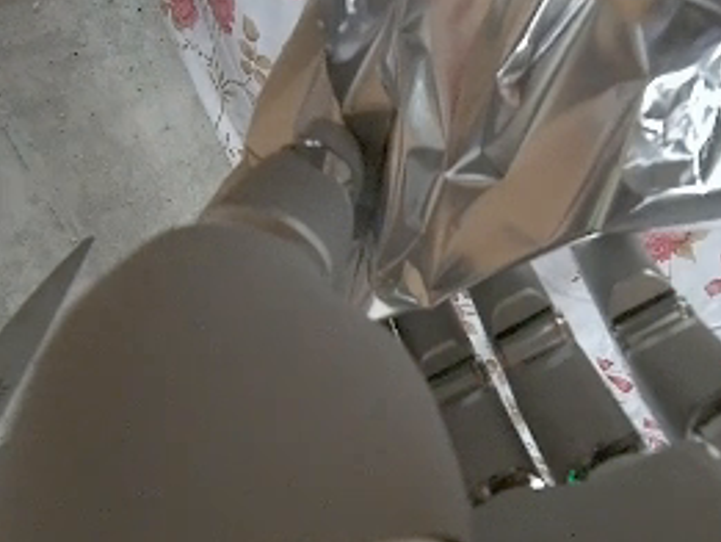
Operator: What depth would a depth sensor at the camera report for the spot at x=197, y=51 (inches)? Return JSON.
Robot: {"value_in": 33.1}
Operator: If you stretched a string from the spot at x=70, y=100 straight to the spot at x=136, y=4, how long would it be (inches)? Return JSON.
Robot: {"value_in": 6.5}
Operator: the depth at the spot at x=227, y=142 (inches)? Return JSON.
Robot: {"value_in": 36.2}
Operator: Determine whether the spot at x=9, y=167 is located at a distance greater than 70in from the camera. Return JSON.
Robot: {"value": false}
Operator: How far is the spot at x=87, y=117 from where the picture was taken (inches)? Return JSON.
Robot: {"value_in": 34.8}
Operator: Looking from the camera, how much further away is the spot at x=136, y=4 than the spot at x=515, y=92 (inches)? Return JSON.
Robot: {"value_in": 32.7}
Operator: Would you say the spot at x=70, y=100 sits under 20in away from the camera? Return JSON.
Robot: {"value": false}
